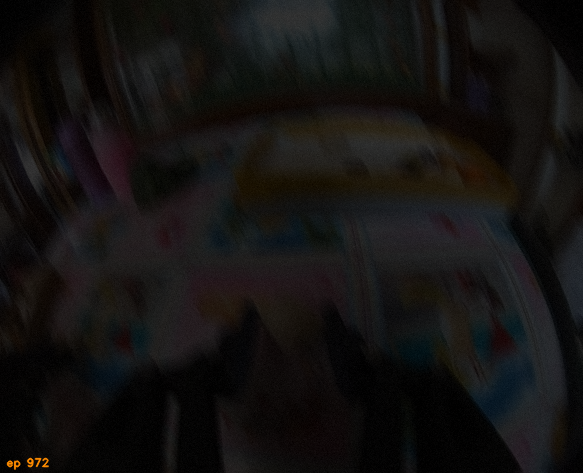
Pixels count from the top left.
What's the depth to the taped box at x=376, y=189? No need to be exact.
Approximately 16cm.
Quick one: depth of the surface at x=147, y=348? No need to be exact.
Approximately 13cm.
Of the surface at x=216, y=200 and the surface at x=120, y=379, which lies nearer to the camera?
The surface at x=120, y=379.
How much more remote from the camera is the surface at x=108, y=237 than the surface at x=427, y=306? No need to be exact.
Approximately 12cm.
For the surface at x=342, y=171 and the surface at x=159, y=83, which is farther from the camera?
The surface at x=159, y=83.
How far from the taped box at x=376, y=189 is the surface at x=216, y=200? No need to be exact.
Approximately 18cm.
